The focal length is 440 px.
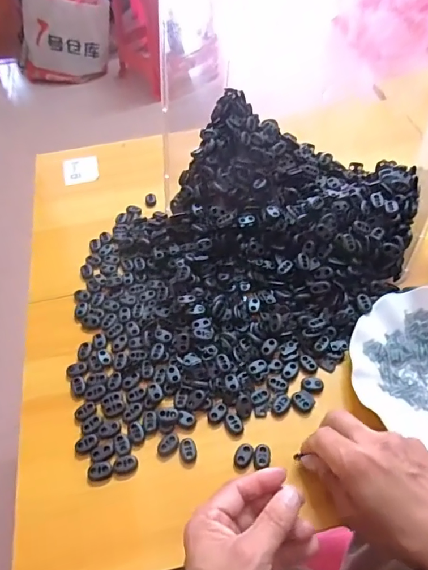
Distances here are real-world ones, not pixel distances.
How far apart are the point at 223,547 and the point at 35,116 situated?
2239 mm

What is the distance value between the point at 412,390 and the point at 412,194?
0.214 meters

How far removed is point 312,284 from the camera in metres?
0.478

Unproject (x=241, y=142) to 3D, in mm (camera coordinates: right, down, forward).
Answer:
(34, -176, 543)

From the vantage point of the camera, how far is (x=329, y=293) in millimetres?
472

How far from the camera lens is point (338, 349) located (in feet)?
1.482

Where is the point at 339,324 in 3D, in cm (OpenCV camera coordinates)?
(13.2, 4.2, 46.4)

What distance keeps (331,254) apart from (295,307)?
0.070 meters

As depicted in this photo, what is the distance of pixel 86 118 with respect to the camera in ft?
6.806

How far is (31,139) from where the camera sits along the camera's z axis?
2150 mm

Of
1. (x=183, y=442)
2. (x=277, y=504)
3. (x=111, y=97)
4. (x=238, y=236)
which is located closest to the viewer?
(x=277, y=504)

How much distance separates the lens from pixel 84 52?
1.861 metres

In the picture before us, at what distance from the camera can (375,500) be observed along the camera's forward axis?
0.998ft

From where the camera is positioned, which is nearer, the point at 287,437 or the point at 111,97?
the point at 287,437

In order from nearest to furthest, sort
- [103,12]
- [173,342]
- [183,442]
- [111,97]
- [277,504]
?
[277,504]
[183,442]
[173,342]
[103,12]
[111,97]

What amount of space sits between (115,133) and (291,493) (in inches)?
79.91

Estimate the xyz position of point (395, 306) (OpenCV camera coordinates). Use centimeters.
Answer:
(19.3, 2.3, 46.9)

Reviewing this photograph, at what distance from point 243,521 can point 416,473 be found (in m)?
0.135

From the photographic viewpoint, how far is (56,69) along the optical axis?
1.886 m

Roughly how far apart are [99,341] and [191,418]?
0.438ft

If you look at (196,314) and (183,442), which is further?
(196,314)

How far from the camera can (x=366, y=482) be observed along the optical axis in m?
0.308

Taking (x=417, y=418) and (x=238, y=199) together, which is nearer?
(x=417, y=418)
